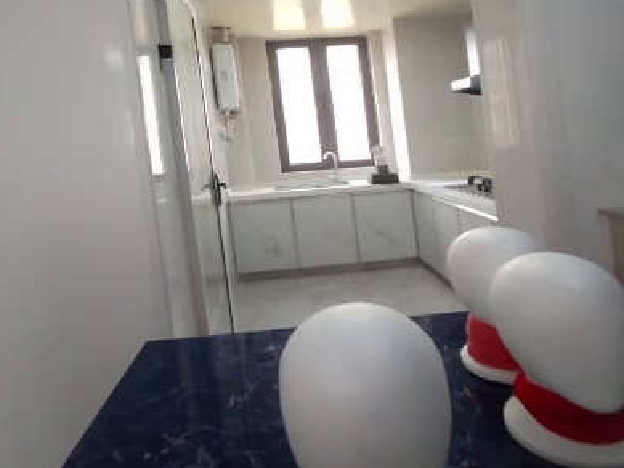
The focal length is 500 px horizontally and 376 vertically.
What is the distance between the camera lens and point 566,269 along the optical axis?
636 mm

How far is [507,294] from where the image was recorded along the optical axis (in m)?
0.679

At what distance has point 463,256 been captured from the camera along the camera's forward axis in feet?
2.761

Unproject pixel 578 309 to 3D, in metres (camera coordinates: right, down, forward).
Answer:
(0.303, 0.107, 0.613)

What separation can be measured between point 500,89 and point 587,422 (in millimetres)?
950

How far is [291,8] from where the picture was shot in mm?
3810

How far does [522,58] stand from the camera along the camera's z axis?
104.3cm

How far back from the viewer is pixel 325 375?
495mm

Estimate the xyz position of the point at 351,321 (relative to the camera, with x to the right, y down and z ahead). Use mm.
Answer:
(40, 110, 547)

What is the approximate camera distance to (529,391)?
728mm

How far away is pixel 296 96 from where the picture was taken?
14.630 feet

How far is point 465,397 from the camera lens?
0.835 metres

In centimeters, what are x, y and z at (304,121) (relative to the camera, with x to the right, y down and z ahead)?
(-6.7, -138.6, 451.2)
